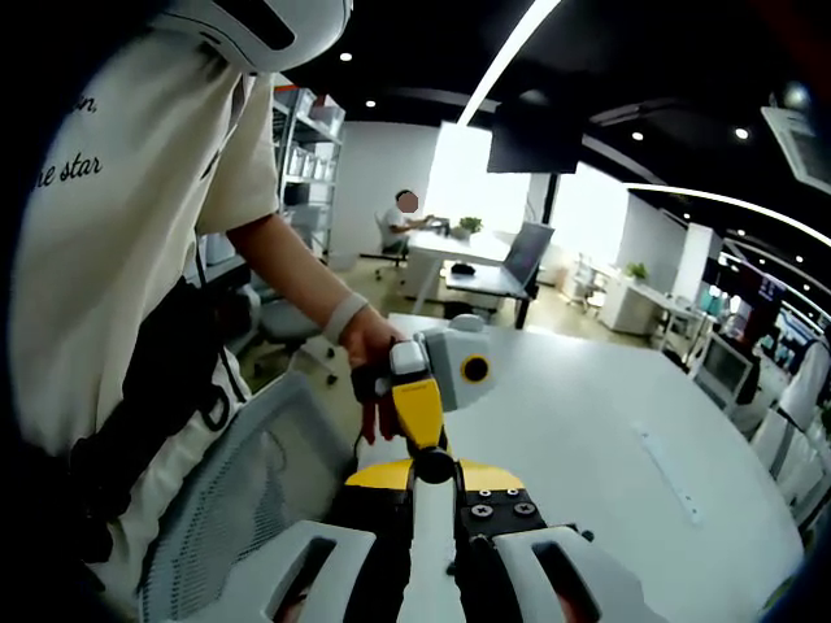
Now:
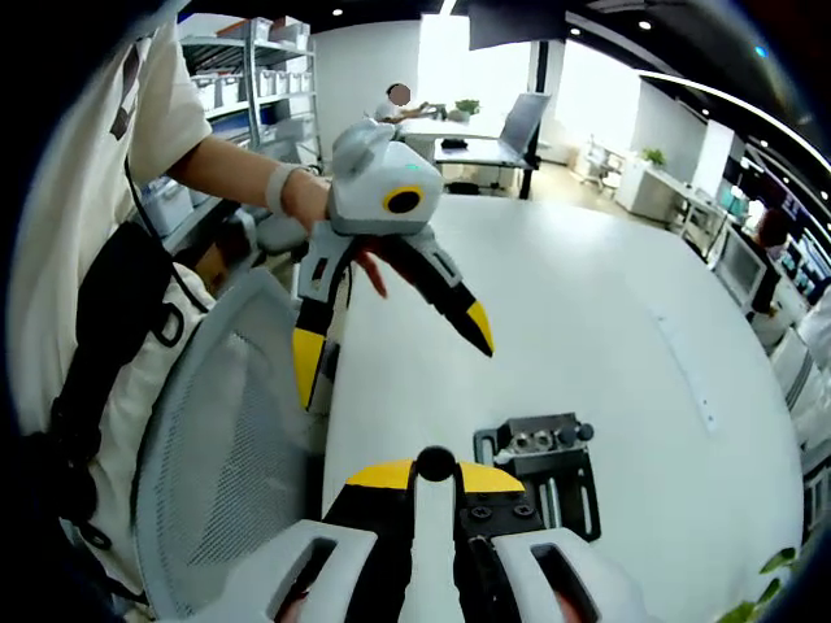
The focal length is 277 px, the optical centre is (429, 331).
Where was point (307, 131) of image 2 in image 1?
[320, 222]
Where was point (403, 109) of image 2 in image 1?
[409, 218]
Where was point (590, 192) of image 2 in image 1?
[575, 313]
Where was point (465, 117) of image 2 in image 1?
[466, 235]
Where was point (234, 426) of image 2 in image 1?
[254, 516]
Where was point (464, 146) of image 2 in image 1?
[472, 272]
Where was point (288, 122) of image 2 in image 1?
[306, 208]
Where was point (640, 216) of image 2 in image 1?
[622, 332]
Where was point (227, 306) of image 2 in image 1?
[265, 403]
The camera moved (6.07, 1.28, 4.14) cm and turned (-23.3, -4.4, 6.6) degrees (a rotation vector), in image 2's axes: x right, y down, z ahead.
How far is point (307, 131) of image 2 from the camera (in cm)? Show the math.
Match in image 1: (320, 222)
Lens distortion: too large to triangulate
Estimated depth ≈ 204.9 cm
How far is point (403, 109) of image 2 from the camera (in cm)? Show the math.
Match in image 1: (409, 218)
Lens distortion: too large to triangulate
Estimated depth ≈ 253.7 cm
